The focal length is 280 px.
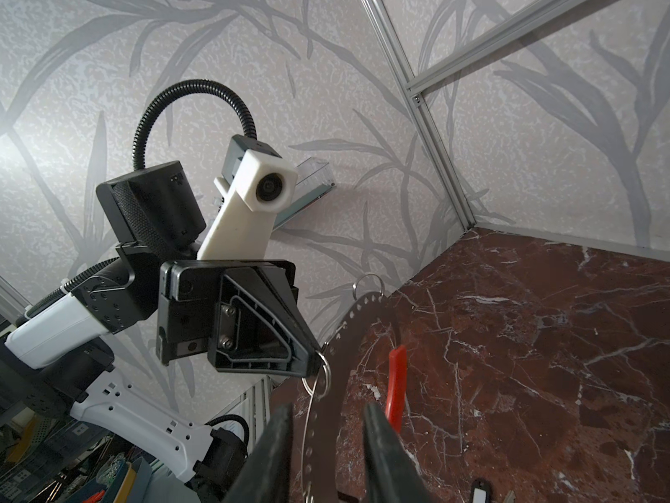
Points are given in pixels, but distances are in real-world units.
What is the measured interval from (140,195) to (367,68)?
0.675 meters

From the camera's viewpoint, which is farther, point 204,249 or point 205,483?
point 205,483

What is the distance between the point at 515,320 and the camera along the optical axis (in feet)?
1.671

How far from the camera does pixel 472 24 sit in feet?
1.736

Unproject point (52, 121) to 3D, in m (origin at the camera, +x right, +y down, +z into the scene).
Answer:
(-0.580, -0.250, 0.559)

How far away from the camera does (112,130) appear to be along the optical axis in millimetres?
591

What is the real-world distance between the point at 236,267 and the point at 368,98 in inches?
26.79

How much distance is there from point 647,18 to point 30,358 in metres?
0.830

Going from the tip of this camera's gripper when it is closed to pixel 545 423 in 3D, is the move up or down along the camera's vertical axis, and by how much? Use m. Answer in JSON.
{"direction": "down", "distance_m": 0.153}

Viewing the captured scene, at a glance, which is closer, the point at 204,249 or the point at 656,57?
the point at 204,249

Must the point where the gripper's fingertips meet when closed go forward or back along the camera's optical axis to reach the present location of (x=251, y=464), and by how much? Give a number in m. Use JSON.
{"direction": "back", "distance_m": 0.029}

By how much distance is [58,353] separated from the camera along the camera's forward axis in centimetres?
31.6

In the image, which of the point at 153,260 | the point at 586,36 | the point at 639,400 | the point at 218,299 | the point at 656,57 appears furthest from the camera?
the point at 586,36

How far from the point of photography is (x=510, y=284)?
1.886ft

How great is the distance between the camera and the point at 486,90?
0.584m

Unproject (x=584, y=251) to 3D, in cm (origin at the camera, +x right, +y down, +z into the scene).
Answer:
(46.3, 0.0, 54.5)

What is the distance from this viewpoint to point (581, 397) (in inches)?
14.56

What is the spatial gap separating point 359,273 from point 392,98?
44.8 centimetres

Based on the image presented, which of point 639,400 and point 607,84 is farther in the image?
point 607,84

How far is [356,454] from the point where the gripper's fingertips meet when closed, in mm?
463

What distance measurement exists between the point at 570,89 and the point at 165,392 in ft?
3.447

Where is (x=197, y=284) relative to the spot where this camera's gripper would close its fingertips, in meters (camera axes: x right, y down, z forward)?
(-0.081, -0.032, 0.078)

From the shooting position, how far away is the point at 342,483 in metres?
0.446

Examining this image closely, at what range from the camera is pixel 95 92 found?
1.871ft

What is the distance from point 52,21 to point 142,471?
950 mm

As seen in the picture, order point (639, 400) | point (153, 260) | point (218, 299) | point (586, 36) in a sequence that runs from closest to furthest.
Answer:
point (218, 299)
point (153, 260)
point (639, 400)
point (586, 36)

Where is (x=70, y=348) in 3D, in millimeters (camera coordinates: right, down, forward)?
(-299, 102, 307)
